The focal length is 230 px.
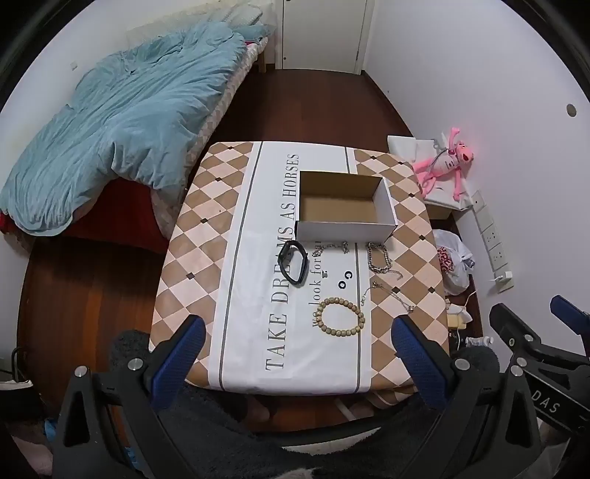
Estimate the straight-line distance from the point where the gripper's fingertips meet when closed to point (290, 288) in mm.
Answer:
261

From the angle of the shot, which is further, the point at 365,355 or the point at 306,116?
the point at 306,116

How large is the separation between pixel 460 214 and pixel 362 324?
90.7 cm

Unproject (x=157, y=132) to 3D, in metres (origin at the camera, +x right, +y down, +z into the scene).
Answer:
(-0.329, -0.281, 0.409)

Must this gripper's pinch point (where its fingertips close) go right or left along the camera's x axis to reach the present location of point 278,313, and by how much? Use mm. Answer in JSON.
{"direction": "left", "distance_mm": 30}

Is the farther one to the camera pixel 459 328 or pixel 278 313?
pixel 459 328

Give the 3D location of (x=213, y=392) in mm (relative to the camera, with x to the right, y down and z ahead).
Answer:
(-156, 269, 345)

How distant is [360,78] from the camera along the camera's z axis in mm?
1865

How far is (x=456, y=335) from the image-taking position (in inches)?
28.59

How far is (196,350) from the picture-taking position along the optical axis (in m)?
0.095

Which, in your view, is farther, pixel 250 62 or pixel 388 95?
pixel 388 95

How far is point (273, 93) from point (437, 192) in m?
1.510

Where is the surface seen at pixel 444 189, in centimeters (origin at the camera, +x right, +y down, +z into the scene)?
(69.3, -28.6, 86.5)

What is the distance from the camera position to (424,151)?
0.948m

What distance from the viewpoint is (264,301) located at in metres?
0.378

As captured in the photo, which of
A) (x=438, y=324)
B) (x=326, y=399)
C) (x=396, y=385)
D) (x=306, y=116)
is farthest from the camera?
(x=306, y=116)

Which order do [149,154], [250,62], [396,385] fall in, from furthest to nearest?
[250,62] → [149,154] → [396,385]

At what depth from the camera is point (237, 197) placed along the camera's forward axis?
1.556 feet

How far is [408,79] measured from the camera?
3.604 ft

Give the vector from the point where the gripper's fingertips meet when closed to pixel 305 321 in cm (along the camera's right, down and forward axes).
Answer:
(1.5, 8.3, 23.5)

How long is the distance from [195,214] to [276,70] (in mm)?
2325

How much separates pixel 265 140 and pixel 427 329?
128.3cm

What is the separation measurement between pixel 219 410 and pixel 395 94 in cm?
203.8

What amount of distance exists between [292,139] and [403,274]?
3.750 ft

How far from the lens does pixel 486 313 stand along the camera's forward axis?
68.0cm

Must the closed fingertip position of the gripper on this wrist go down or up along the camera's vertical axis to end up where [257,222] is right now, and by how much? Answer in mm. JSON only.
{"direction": "up", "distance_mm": 91}

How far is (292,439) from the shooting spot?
298 mm
